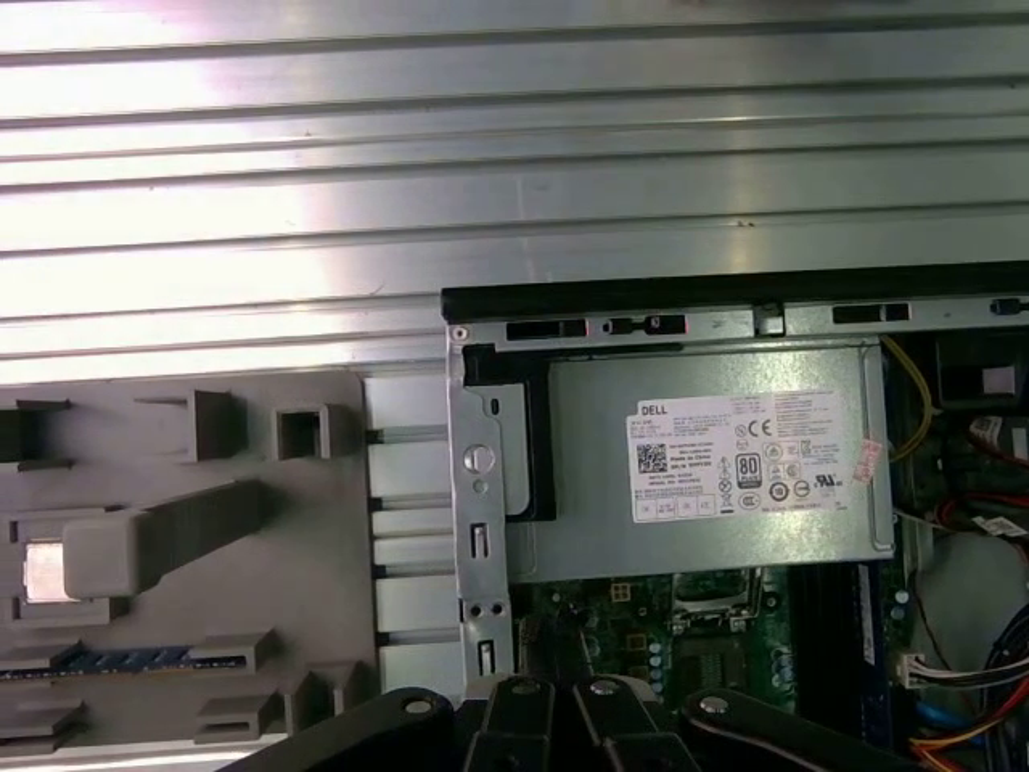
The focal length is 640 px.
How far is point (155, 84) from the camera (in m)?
0.38
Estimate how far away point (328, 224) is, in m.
0.38
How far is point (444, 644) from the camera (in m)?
0.38
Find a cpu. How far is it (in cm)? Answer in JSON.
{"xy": [47, 566], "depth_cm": 35.4}
